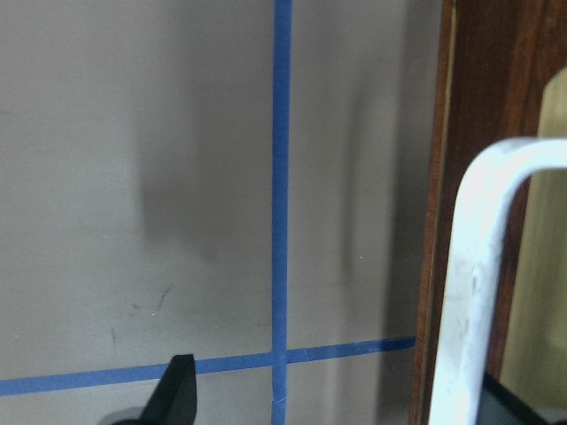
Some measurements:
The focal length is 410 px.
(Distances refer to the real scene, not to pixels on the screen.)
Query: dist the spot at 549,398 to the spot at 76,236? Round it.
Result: Roughly 10 inches
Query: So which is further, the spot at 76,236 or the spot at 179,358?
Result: The spot at 76,236
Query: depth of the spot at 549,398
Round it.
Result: Roughly 7 inches
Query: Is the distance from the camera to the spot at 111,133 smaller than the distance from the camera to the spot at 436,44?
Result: Yes
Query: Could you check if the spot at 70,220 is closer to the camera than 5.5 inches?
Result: No
